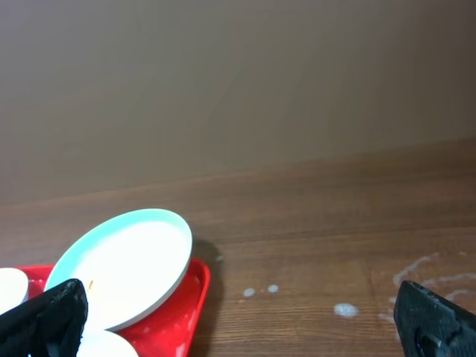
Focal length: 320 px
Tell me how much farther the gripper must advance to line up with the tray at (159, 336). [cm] 15.0 centimeters
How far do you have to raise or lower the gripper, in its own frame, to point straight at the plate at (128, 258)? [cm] down 20.0 centimeters
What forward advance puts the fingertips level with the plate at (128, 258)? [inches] 10.5 inches
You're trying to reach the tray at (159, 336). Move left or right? left
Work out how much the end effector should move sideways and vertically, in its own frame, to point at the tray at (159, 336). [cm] left 8.2 centimeters, down 20.3 centimeters
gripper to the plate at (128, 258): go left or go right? left
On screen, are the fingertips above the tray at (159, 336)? yes
